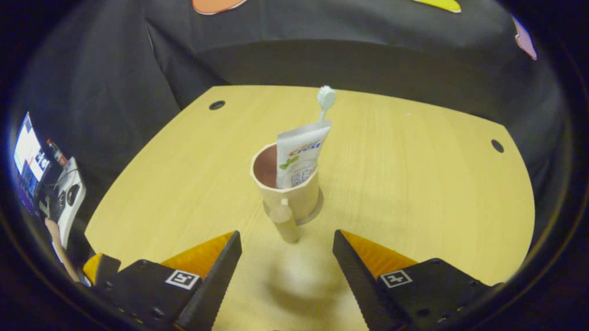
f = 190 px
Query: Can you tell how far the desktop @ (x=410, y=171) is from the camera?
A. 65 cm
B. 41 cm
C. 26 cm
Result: C
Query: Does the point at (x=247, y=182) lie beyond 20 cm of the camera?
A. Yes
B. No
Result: A
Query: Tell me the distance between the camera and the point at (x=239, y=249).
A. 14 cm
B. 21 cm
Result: A
